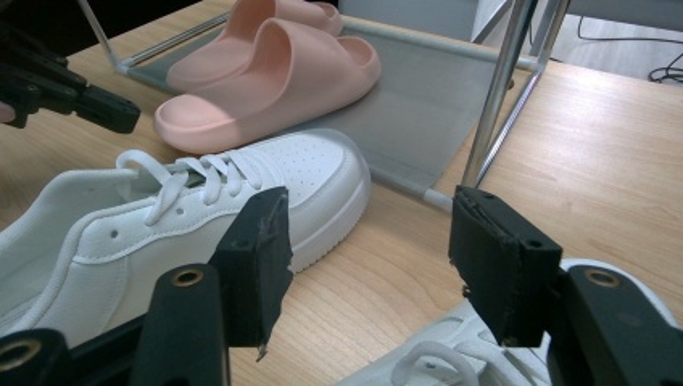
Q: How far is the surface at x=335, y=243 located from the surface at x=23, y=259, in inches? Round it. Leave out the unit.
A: 7
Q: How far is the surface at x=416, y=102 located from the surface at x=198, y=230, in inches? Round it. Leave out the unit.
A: 11
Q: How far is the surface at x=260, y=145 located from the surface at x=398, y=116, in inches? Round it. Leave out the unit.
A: 7
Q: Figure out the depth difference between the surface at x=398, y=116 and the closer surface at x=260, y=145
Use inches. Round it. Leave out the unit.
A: 4
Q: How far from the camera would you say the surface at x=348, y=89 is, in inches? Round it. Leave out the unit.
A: 15
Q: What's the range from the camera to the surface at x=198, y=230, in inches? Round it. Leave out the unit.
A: 7
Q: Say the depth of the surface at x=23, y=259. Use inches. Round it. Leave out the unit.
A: 8
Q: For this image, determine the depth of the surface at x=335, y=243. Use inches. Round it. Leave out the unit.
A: 10
